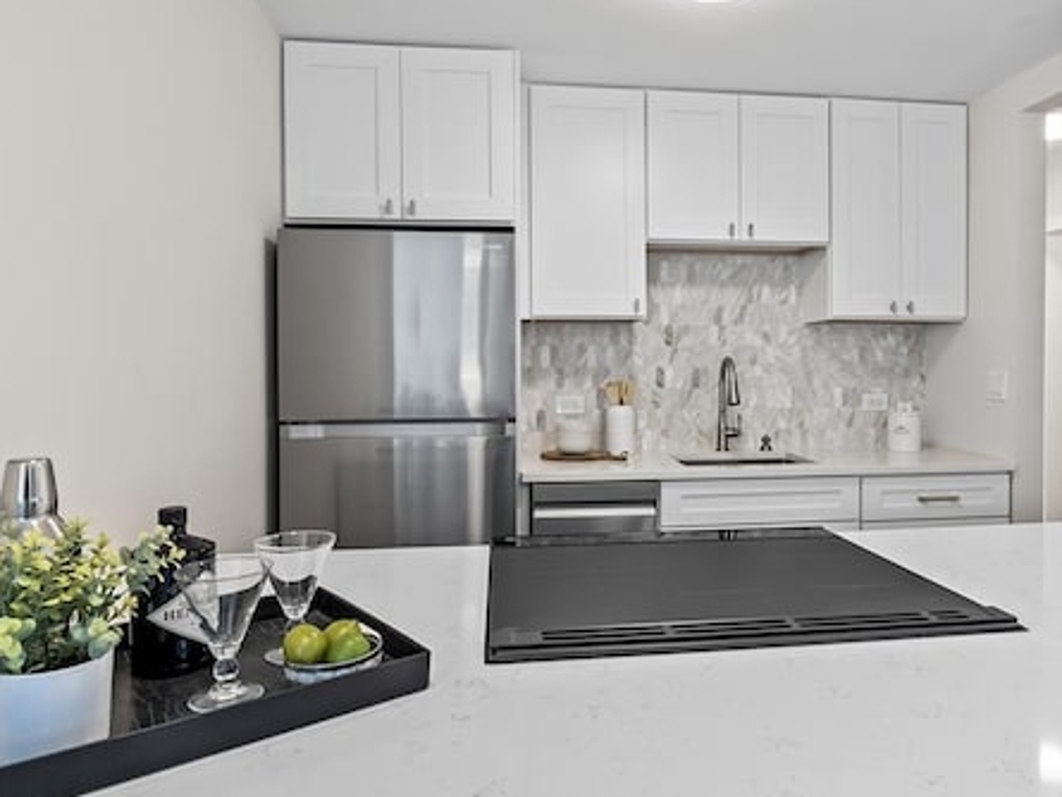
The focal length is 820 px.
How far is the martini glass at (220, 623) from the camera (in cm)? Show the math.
Endpoints: (220, 565), (229, 706)
Real size ≈ 15.1 cm
Size in the image = √((229 - 220)² + (706 - 565)²) = 141 px
Depth = focal length × real size / size in the image = 820 × 15.1 / 141 = 87.8 cm
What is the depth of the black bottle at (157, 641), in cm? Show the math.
Endpoints: (177, 505), (168, 677)
Real size ≈ 19.7 cm
Size in the image = √((177 - 168)² + (677 - 505)²) = 172 px
Depth = focal length × real size / size in the image = 820 × 19.7 / 172 = 93.9 cm
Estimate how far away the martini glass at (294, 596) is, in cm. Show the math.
Endpoints: (318, 529), (268, 662)
Real size ≈ 17.3 cm
Size in the image = √((318 - 268)² + (662 - 529)²) = 142 px
Depth = focal length × real size / size in the image = 820 × 17.3 / 142 = 99.9 cm
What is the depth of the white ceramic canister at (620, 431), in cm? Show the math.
Endpoints: (619, 404), (619, 458)
Real size ≈ 21.9 cm
Size in the image = 458 - 404 = 54 px
Depth = focal length × real size / size in the image = 820 × 21.9 / 54 = 332.6 cm
